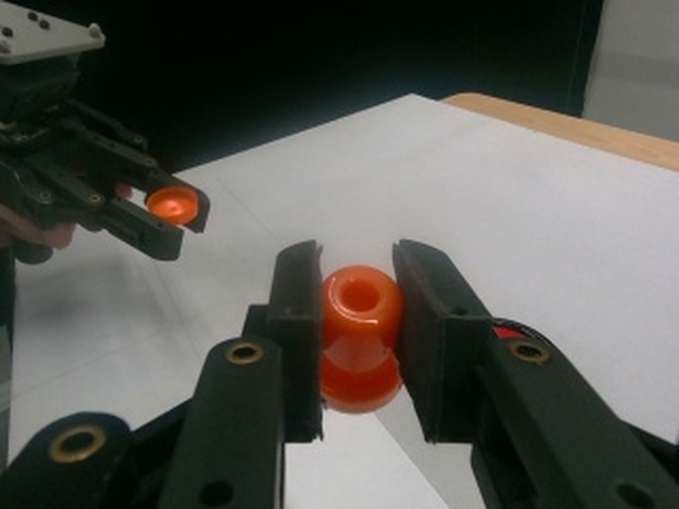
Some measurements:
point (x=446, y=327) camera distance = 0.071 m
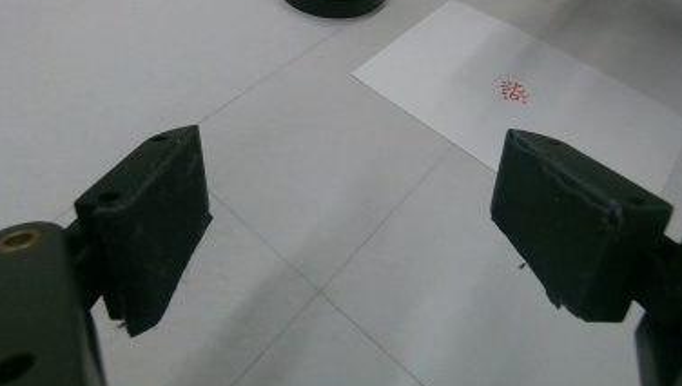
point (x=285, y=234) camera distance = 0.153 m
